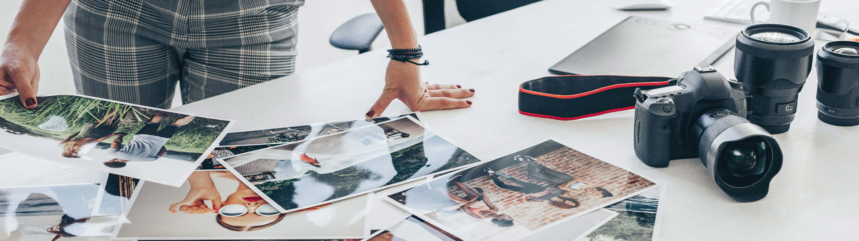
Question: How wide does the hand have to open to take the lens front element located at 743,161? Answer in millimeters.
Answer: The true width of the lens front element located at 743,161 is 70 mm.

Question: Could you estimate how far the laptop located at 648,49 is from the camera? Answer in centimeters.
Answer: The depth of the laptop located at 648,49 is 137.5 cm.

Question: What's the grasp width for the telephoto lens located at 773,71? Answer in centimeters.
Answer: A gripper closing on the telephoto lens located at 773,71 needs an opening of about 10.6 cm.

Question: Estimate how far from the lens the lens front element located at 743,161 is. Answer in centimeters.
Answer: The z-distance from the camera to the lens front element located at 743,161 is 89.9 cm.

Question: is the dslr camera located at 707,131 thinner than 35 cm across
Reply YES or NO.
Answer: YES.

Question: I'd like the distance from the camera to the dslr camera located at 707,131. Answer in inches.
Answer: The distance from the camera to the dslr camera located at 707,131 is 35.8 in.

